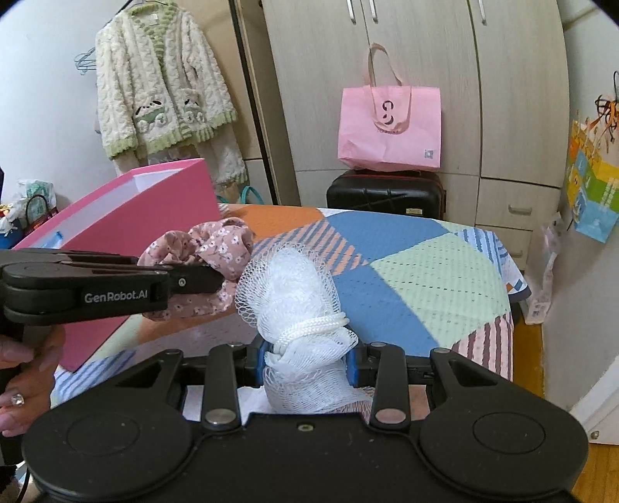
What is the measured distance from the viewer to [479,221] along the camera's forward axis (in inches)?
36.04

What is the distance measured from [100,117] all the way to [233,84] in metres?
0.58

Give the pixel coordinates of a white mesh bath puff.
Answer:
[297,293]

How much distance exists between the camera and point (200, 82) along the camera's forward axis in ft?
3.04

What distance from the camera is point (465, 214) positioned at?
922 mm

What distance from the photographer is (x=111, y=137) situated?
0.74 m

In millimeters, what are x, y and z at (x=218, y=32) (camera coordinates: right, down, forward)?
(-372, -1020, 890)

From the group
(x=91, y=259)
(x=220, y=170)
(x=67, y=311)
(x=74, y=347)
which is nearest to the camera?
(x=67, y=311)

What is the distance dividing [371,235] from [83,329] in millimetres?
326

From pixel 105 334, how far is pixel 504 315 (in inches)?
14.79

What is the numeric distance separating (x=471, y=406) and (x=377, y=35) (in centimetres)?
100.3

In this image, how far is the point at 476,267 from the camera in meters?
0.25

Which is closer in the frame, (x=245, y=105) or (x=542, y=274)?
(x=542, y=274)

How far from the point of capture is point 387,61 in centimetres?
71.1

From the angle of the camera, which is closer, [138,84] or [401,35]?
[401,35]

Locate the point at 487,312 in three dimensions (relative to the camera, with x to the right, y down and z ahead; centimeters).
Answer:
(15.1, 3.6, 20.2)

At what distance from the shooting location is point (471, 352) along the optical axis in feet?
0.58

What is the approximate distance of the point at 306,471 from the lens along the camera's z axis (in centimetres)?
4.1
